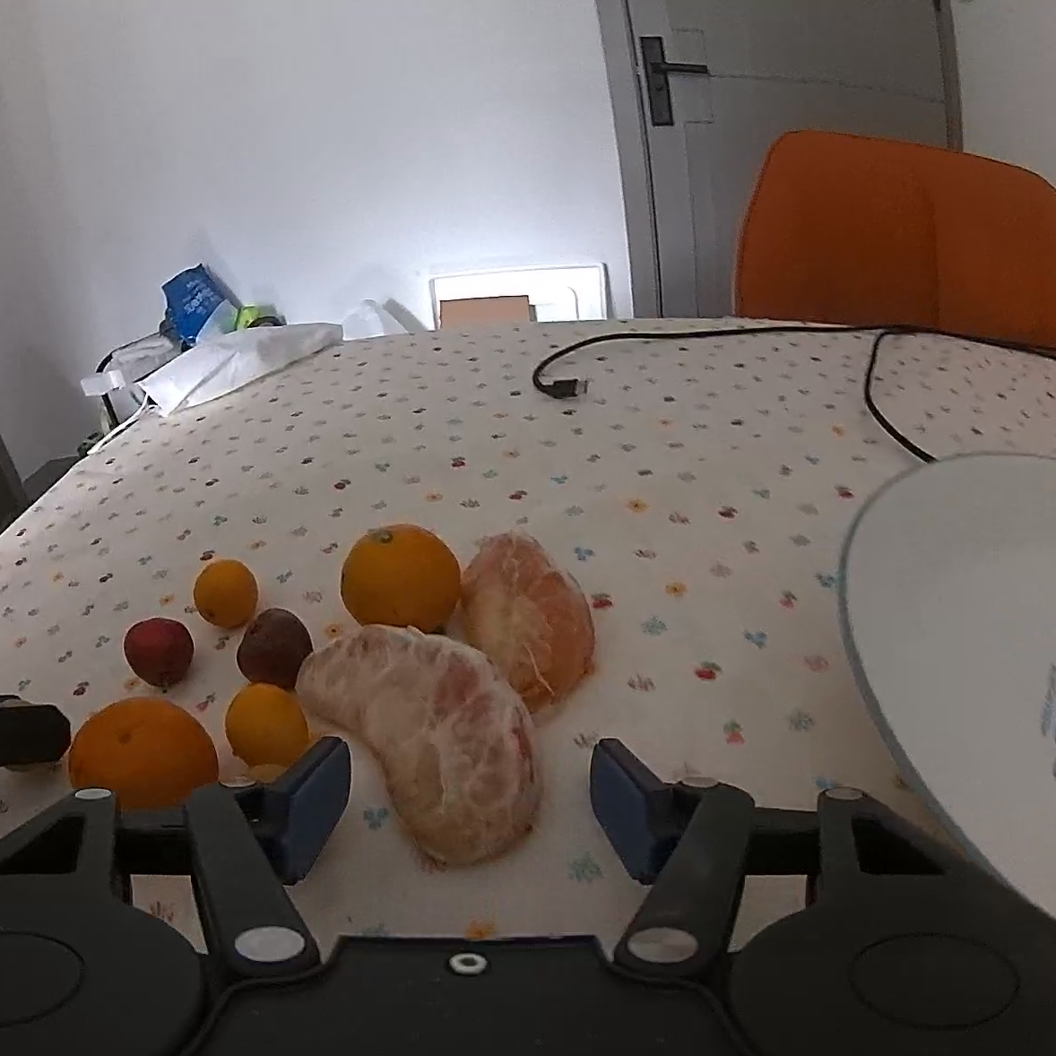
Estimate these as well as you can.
From the image, the width of the peeled citrus segment at pixel column 446, row 730 is estimated at four centimetres.
Taking depth into account, the peeled citrus segment at pixel column 446, row 730 and the plate at pixel column 1004, row 584 are nineteen centimetres apart.
Measured from the camera, the plate is seventeen centimetres away.
